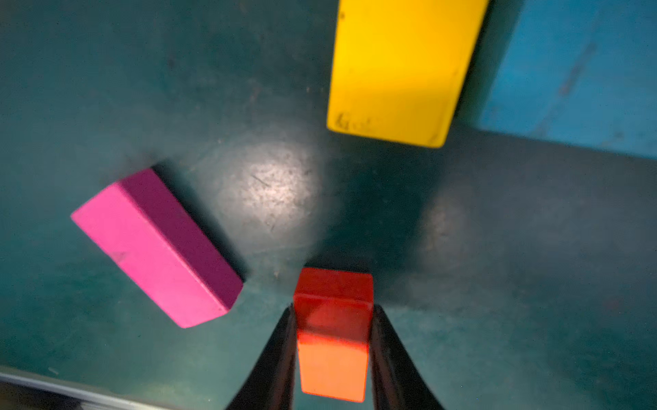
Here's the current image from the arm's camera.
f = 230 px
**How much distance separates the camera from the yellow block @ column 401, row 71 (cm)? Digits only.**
5.4

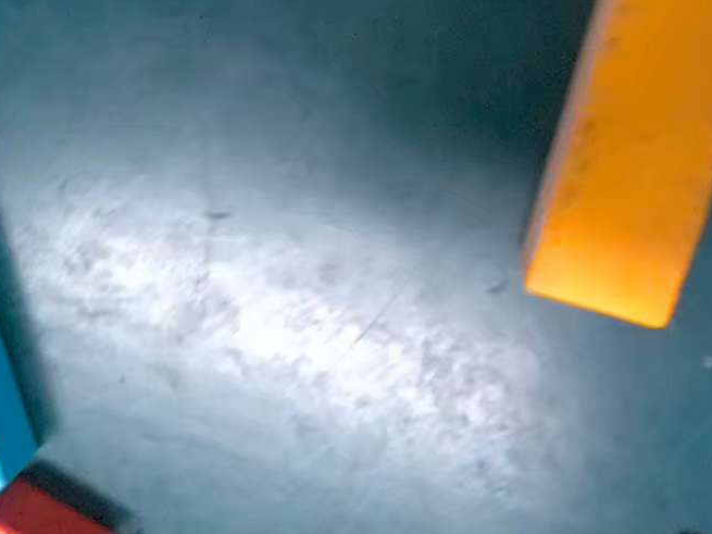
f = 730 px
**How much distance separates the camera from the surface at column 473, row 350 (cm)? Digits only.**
16.3

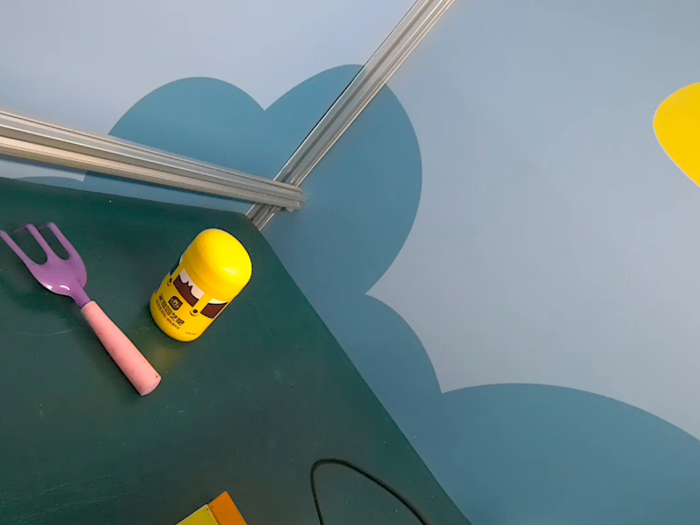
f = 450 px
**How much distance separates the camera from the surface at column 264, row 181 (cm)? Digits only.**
72.5

